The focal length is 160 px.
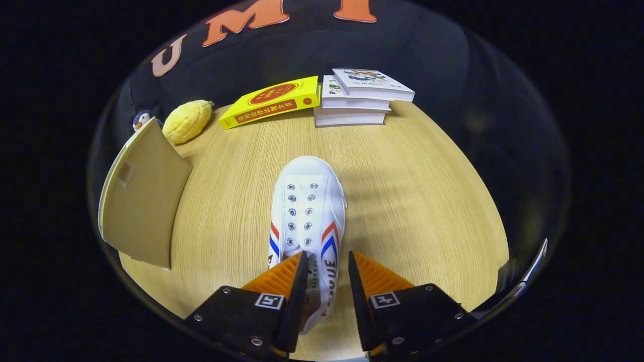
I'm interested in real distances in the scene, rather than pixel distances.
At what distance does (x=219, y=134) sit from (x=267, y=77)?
1.194ft

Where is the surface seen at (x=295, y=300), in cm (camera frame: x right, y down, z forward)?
(-1.8, 7.7, 7.4)

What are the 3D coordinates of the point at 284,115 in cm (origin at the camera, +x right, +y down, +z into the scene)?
(-10.9, -21.2, 37.9)

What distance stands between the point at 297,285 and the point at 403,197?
192mm

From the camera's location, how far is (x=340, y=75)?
343 mm

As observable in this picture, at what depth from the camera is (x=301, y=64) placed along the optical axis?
17.80 inches

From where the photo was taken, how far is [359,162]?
26.6 centimetres

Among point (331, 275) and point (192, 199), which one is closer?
point (331, 275)

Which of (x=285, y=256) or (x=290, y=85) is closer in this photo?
(x=285, y=256)

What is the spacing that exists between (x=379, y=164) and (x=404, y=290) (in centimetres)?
22.8

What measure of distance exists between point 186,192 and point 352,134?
0.373 meters

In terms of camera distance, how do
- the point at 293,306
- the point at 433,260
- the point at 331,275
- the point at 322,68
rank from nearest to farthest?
the point at 293,306, the point at 331,275, the point at 433,260, the point at 322,68

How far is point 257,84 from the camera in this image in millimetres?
505

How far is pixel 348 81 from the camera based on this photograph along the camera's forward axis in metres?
0.301

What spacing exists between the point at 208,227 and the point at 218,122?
1.327 ft

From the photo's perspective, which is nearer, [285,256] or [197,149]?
[285,256]

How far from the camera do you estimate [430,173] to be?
24.6 cm

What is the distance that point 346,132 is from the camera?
0.326 meters

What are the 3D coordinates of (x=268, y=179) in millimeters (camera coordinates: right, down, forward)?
(-94, -15, 253)

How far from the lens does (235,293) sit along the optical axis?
0.065 meters

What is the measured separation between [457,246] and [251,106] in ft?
1.687

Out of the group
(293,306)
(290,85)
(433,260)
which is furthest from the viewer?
(290,85)

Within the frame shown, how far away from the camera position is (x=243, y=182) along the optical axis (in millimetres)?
251
